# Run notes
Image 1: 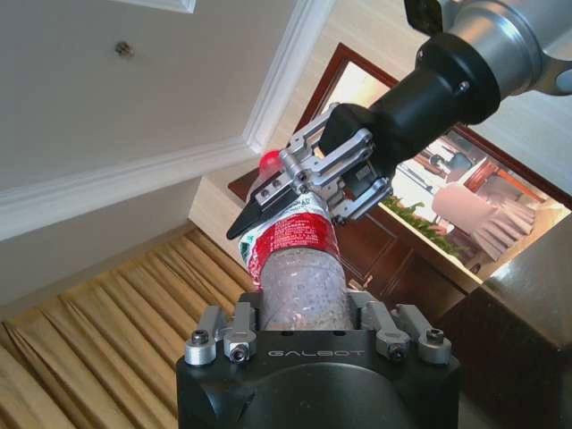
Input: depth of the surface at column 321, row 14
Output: ~6.6 feet
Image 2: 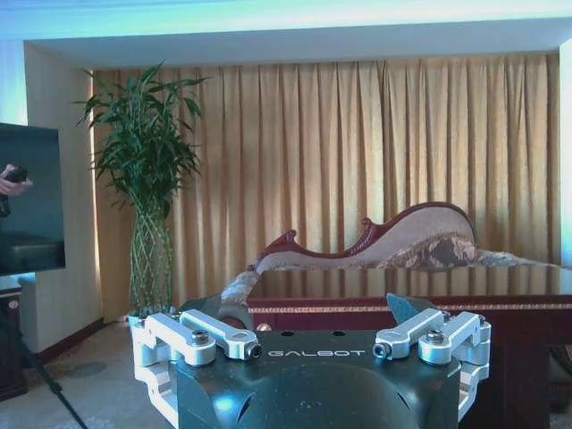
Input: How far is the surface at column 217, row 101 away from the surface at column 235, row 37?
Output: ~2.5 feet
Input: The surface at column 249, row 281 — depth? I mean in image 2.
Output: ~7.3 feet
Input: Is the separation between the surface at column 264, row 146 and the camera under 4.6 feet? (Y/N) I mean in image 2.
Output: N
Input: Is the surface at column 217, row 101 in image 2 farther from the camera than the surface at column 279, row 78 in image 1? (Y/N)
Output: Y
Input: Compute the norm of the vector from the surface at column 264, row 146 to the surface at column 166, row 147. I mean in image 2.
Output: ~3.2 feet
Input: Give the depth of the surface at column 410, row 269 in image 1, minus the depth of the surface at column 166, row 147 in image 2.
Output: -1.2 feet
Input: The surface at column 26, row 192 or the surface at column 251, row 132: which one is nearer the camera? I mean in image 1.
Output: the surface at column 26, row 192
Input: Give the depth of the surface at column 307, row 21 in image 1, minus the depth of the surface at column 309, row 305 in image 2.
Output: 3.2 feet
